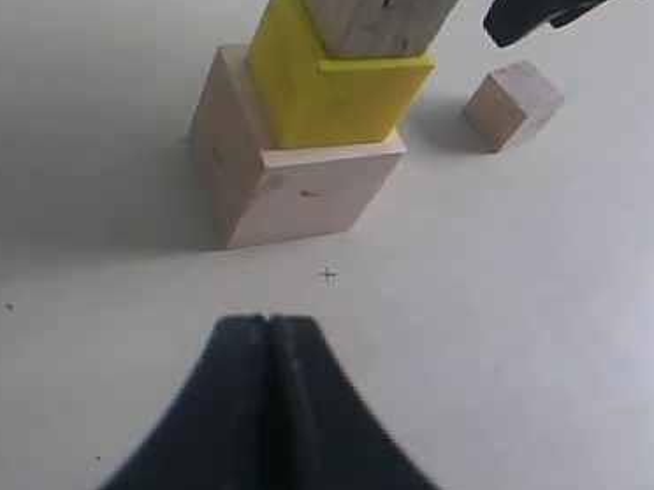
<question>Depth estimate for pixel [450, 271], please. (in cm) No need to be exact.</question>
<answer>51 centimeters.</answer>
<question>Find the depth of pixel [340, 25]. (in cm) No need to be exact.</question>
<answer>36 centimeters.</answer>
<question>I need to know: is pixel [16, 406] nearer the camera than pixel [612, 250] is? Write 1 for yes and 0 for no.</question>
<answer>1</answer>
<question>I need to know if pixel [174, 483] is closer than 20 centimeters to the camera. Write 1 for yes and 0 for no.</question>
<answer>1</answer>
